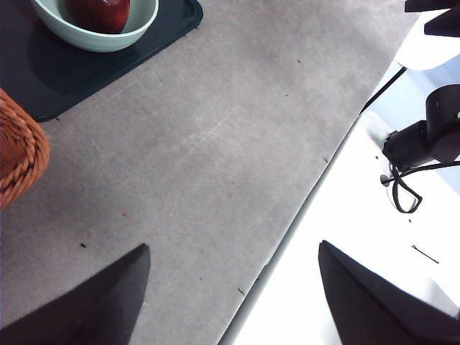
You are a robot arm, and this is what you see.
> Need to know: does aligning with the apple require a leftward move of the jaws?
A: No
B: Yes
B: Yes
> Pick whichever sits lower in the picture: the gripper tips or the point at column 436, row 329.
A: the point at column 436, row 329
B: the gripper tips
A: the point at column 436, row 329
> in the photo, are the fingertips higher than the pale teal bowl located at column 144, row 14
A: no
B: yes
A: no
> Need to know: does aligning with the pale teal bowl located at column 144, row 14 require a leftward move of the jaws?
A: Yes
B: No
A: Yes
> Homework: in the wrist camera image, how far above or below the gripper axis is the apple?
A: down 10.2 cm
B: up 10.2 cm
B: up 10.2 cm
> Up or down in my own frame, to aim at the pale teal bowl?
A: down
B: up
B: up
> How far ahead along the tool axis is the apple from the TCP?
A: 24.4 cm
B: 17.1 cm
A: 24.4 cm
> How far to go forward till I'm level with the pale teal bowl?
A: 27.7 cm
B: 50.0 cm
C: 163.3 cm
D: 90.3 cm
A: 27.7 cm
